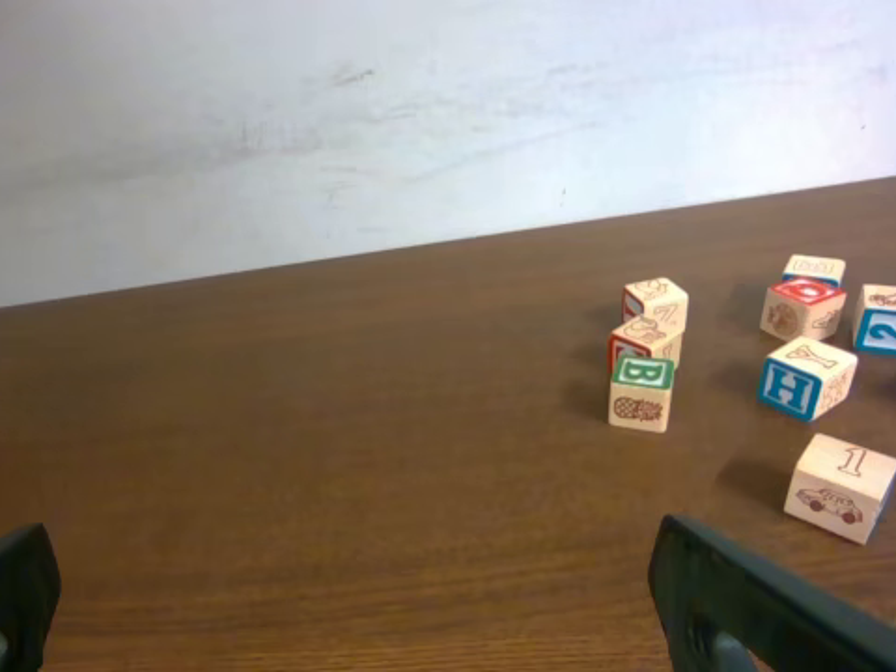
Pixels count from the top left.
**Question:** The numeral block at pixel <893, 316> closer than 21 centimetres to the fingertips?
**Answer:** no

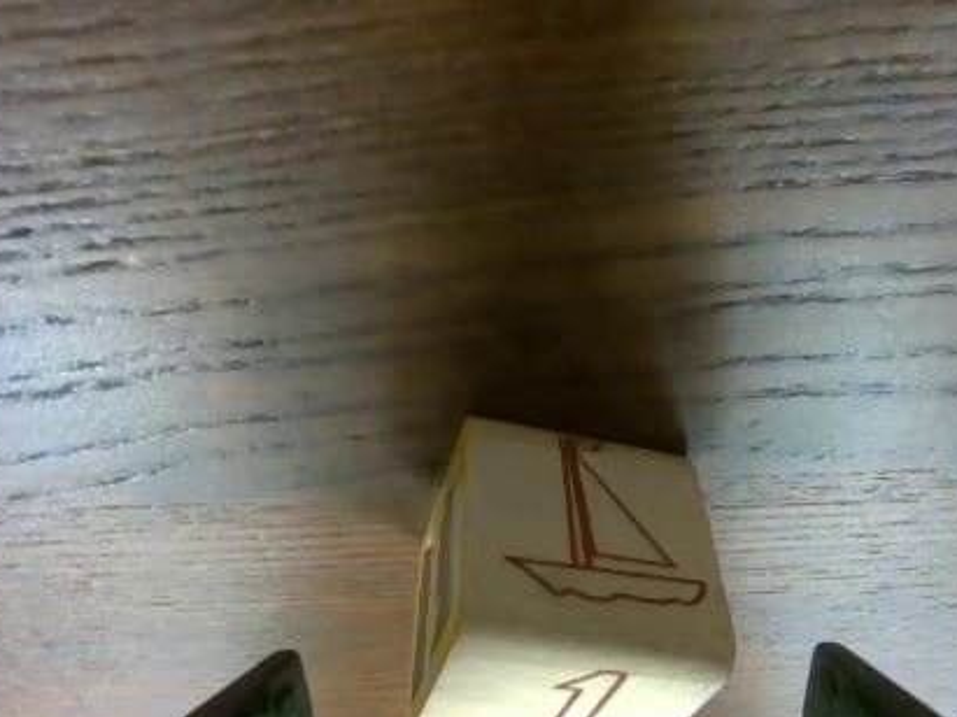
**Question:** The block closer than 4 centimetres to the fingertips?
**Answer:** yes

